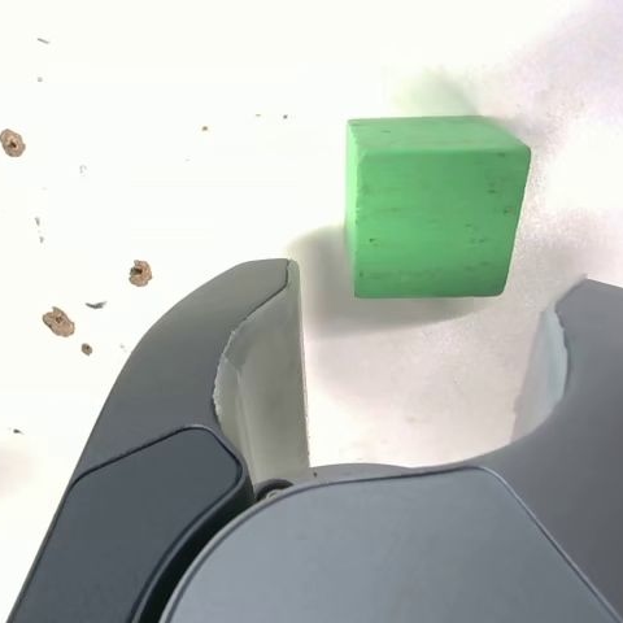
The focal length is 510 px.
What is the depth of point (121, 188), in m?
0.16
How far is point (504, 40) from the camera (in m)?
0.14
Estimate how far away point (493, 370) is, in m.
0.20
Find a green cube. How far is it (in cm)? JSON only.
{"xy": [434, 204], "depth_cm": 12.2}
